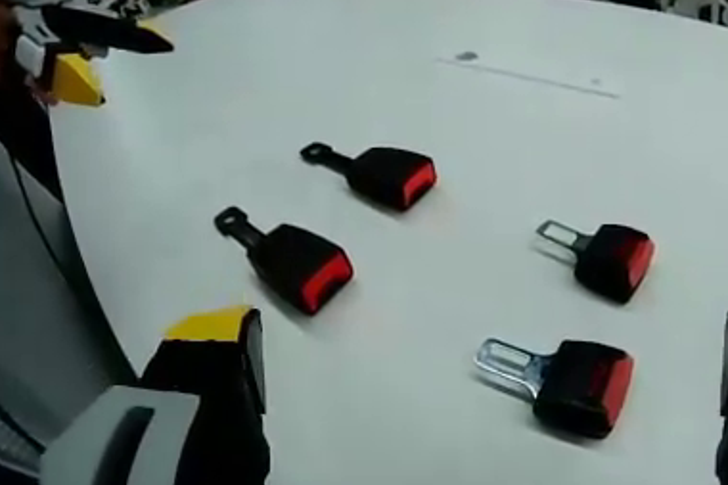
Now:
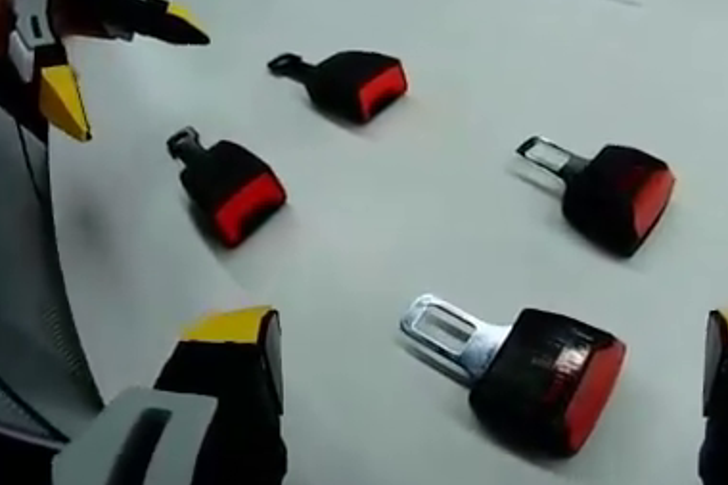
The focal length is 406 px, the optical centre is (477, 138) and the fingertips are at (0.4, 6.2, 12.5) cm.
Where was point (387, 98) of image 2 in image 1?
[422, 190]
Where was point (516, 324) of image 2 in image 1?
[558, 351]
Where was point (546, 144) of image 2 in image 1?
[559, 226]
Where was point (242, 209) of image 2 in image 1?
[321, 284]
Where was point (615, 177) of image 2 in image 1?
[613, 247]
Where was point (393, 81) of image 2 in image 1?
[428, 176]
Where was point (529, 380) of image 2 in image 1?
[575, 384]
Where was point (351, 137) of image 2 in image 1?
[393, 222]
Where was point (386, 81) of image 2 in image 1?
[422, 176]
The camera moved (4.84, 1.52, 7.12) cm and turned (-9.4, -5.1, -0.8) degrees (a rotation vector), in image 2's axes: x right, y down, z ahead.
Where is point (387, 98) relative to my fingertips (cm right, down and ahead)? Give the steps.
In image 1: (422, 190)
Lens distortion: small
With the camera's turn undone = (422, 190) rotated by (9.4, 5.1, 0.8) degrees = (459, 122)
Disparity in x = 459 - 387 = 72 px
Pixels from centre = 459 - 477 = -18 px
Depth = (focal length * move right - pixels from centre * move ahead) / disparity = (406 * 4.84 - (-18) * 7.12) / 72 = (1965.04 - (-128.16)) / 72 = 2093.2 / 72 = 29.1 cm
Right of the camera = (x - centre x) * depth / focal length = (387 - 477) * 29.1 / 406 = -6.5 cm
Down from the camera = (y - centre y) * depth / focal length = (98 - 138) * 29.1 / 406 = -2.9 cm
From the fingertips = (right, down, depth) - fingertips = (-6.5, -2.9, 29.1) - (0.4, 6.2, 12.5) = (-6.9, -9.1, 16.6) cm
Would closing now pinch that exact spot? no
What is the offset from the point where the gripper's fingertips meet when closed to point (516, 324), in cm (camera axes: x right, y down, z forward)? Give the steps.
In image 1: (558, 351)
Lens distortion: too large to triangulate
Depth: about 13.9 cm
Right of the camera: about 1.5 cm
Down from the camera: about 6.9 cm
From the fingertips = (right, down, depth) - fingertips = (1.5, 6.9, 13.9) - (0.4, 6.2, 12.5) = (1.1, 0.7, 1.4) cm
Would closing now pinch that exact spot? maybe
